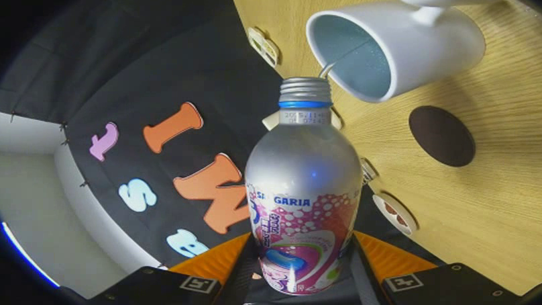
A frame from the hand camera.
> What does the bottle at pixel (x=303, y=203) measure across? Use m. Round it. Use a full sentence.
The bottle at pixel (x=303, y=203) measures 0.06 meters across.
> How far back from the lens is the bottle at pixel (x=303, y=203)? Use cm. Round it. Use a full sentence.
Measured from the camera, the bottle at pixel (x=303, y=203) is 9 centimeters away.
